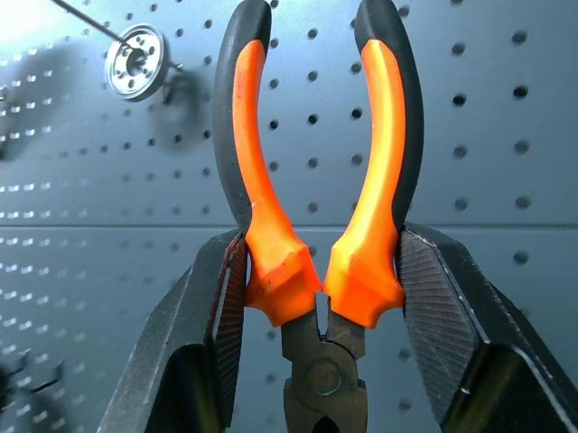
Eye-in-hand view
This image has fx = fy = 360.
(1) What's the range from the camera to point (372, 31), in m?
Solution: 0.092
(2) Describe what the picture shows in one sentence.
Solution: A pair of pliers with orange and black grips is held handles-up between two dark, ridged gripper fingers in front of a grey pegboard wall.
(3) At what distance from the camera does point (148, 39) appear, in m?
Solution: 0.244
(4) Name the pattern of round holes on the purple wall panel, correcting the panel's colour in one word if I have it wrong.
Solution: Grey
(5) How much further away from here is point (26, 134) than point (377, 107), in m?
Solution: 0.250
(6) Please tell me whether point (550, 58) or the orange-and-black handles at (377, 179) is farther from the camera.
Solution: point (550, 58)
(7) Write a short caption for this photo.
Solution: Pliers held against a pegboard
